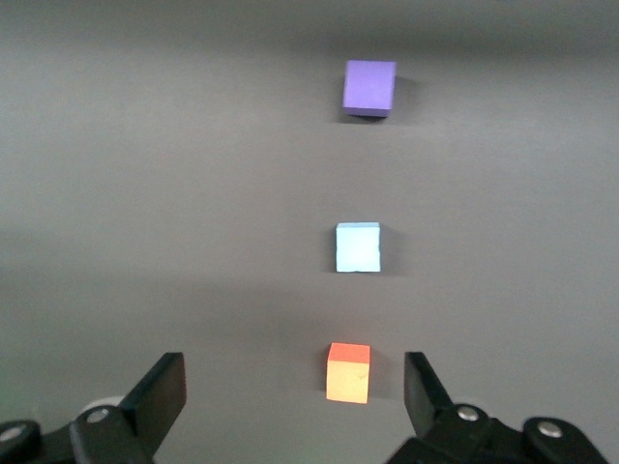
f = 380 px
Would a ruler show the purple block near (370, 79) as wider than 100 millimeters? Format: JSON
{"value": false}
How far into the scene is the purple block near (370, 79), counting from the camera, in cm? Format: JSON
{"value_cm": 49}
